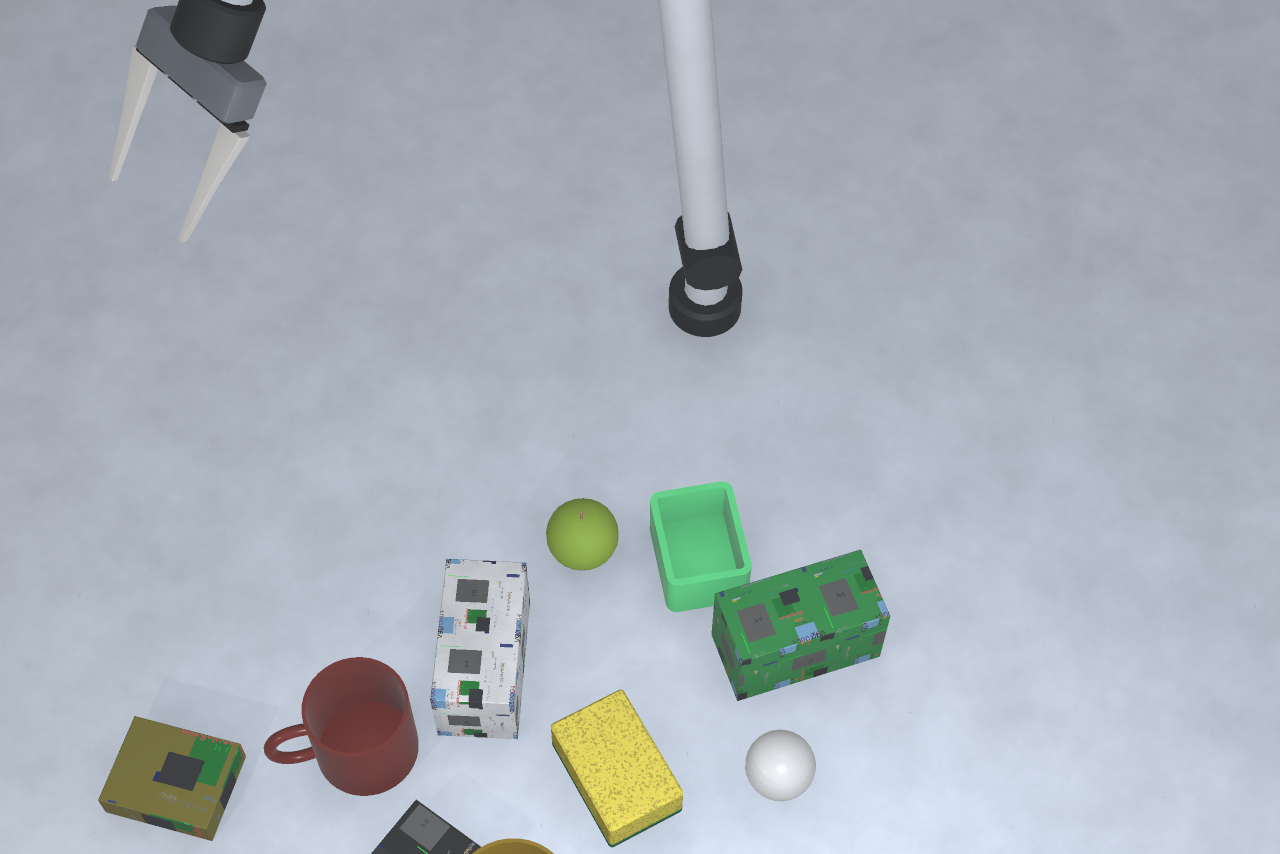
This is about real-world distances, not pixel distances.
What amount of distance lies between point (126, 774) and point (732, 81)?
90.6 cm

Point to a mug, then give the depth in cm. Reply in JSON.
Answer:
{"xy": [354, 723], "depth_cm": 162.4}

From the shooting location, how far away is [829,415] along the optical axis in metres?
1.79

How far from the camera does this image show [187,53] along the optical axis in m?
1.51

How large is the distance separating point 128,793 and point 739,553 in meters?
0.54

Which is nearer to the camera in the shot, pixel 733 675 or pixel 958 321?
pixel 733 675

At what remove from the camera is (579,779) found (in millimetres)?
1566

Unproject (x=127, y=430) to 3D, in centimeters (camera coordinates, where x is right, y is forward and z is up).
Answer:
(-46.2, 177.4, -0.3)

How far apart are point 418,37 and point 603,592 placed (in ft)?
2.17

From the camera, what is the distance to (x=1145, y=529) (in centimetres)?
172.6

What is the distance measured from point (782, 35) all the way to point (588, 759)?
0.83 metres

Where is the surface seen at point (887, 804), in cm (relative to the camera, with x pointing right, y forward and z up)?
(20.1, 159.4, -30.6)

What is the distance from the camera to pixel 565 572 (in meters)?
1.70

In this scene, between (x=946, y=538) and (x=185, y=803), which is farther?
(x=946, y=538)

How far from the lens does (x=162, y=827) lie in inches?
62.21

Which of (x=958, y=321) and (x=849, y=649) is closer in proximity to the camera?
(x=849, y=649)

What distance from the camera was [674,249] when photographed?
188.1 centimetres

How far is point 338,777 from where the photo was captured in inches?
61.83
